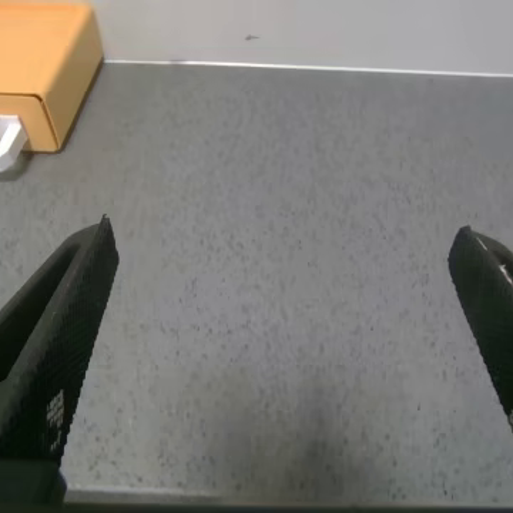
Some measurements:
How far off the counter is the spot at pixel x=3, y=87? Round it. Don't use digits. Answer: three inches
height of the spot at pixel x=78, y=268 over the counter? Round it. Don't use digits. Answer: ten inches
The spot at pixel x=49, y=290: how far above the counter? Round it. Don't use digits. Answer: ten inches
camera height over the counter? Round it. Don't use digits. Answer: thirteen inches
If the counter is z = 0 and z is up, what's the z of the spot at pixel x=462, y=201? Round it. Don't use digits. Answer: zero inches
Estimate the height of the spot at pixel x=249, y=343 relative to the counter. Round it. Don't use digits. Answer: zero inches
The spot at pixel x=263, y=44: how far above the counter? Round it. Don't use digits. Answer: one inch
